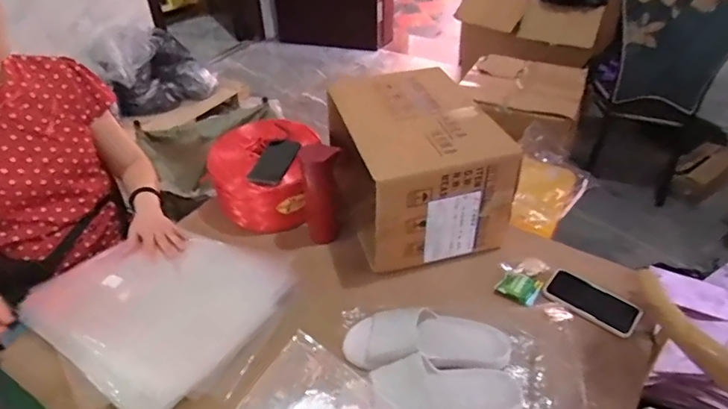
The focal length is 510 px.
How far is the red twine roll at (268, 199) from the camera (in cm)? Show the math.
Edges: (263, 119), (263, 233)
Real size across the view ≈ 26.2 cm
Size in the image = 233 - 119 = 114 px
Depth = focal length * real size / size in the image = 510 * 26.2 / 114 = 117.2 cm
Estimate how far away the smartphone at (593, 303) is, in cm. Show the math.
Edges: (549, 278), (636, 325)
Real size across the view ≈ 18.6 cm
Size in the image = sqrt((636 - 549)^2 + (325 - 278)^2) = 99 px
Depth = focal length * real size / size in the image = 510 * 18.6 / 99 = 95.8 cm
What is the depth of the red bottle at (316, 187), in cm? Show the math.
Edges: (319, 143), (316, 243)
Real size across the view ≈ 20.7 cm
Size in the image = sqrt((319 - 316)^2 + (243 - 143)^2) = 100 px
Depth = focal length * real size / size in the image = 510 * 20.7 / 100 = 105.6 cm
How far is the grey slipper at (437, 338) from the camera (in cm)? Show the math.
Edges: (342, 343), (511, 342)
Real size across the view ≈ 28.6 cm
Size in the image = sqrt((511 - 342)^2 + (343 - 342)^2) = 169 px
Depth = focal length * real size / size in the image = 510 * 28.6 / 169 = 86.3 cm
